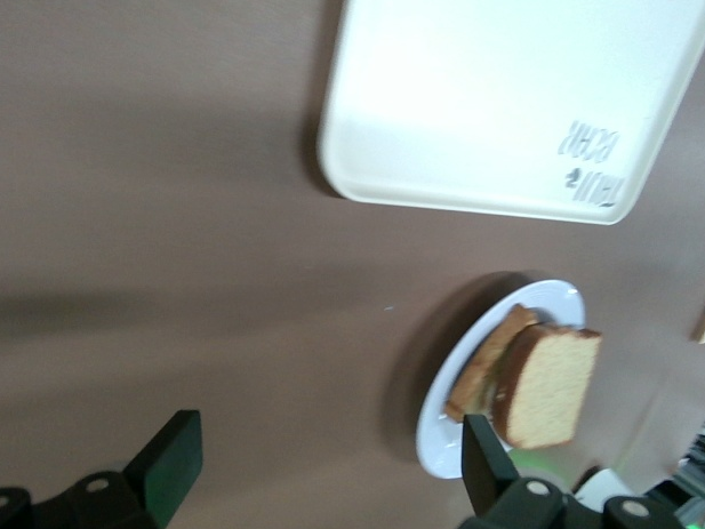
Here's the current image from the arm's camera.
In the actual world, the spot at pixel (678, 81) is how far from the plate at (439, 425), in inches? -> About 15.6 in apart.
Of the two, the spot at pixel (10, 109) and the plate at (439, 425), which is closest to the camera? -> The closer one is the spot at pixel (10, 109).
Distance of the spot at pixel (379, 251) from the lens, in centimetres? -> 30.8 cm, roughly.
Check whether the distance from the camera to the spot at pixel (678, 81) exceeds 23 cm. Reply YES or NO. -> YES
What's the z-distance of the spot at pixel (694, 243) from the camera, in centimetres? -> 62.4 cm.
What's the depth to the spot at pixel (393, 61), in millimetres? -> I'd estimate 254 mm.
